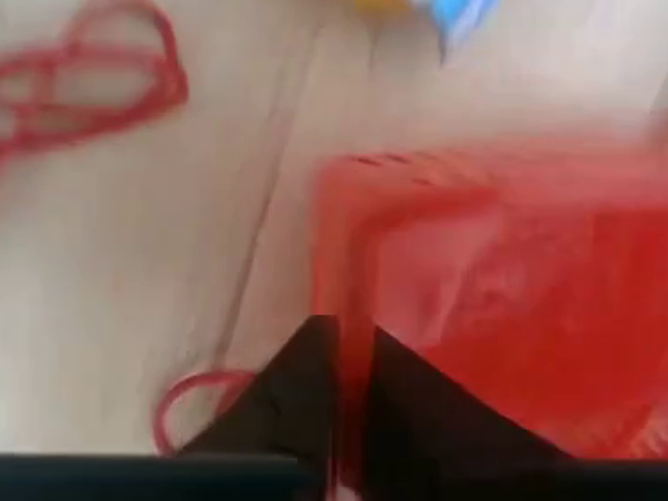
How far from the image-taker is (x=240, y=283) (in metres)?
0.140

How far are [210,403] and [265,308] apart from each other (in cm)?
2.8

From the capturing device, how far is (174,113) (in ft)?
0.403

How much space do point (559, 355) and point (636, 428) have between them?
0.039 m

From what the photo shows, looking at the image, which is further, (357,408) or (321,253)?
(321,253)

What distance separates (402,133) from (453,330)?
0.054 metres

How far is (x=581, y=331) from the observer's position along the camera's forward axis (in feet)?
0.570

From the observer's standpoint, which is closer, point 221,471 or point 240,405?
point 221,471

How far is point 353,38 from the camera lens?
135 mm

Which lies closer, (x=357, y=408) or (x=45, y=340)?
(x=357, y=408)

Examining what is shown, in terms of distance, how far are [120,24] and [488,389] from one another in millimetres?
133

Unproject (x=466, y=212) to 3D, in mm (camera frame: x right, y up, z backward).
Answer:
(34, 10, -152)

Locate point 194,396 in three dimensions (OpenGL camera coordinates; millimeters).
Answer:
(-35, -37, -144)

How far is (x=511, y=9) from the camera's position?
15.0 cm

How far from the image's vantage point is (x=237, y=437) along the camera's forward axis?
0.061 meters

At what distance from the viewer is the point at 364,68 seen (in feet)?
0.453

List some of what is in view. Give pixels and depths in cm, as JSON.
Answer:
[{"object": "red basket", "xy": [584, 297], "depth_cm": 17.1}]

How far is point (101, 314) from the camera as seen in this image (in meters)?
0.128
